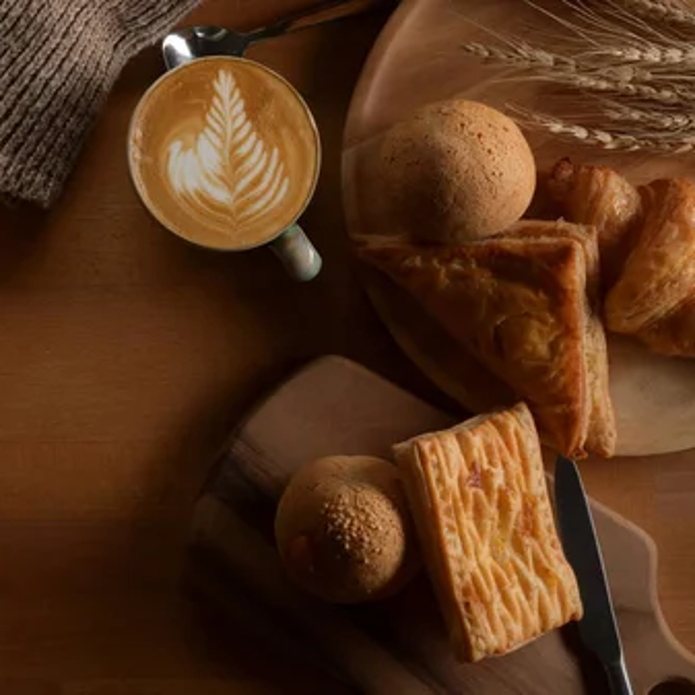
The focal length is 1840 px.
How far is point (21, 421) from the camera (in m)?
0.915
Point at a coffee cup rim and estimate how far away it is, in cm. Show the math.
Position in the image: (289, 89)
Endpoints: (128, 124), (320, 174)
Size in the image = √((320 - 128)² + (174 - 124)²) = 198 px
True size ≈ 9.6 cm
Depth = focal length × true size / size in the image = 1840 × 9.6 / 198 = 89.2 cm
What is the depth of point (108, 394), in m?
0.920
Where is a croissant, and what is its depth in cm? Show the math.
Position in the image: (599, 209)
Endpoints: (568, 159), (625, 258)
Size in the image = √((625 - 568)² + (258 - 159)²) = 114 px
True size ≈ 5.6 cm
Depth = focal length × true size / size in the image = 1840 × 5.6 / 114 = 90.4 cm
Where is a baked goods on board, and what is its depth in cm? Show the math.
Position in the image: (489, 533)
Endpoints: (462, 423), (516, 646)
Size in the image = √((516 - 462)² + (646 - 423)²) = 229 px
True size ≈ 10.8 cm
Depth = focal length × true size / size in the image = 1840 × 10.8 / 229 = 86.8 cm
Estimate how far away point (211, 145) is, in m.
0.902
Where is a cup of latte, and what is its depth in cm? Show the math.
Position in the image: (227, 159)
Endpoints: (166, 75), (316, 275)
Size in the image = √((316 - 166)² + (275 - 75)²) = 250 px
True size ≈ 12.3 cm
Depth = focal length × true size / size in the image = 1840 × 12.3 / 250 = 90.5 cm
